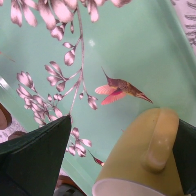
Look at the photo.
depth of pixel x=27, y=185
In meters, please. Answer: 0.088
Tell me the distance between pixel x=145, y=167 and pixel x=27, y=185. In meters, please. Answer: 0.080
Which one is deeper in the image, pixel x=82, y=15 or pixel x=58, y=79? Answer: pixel x=58, y=79
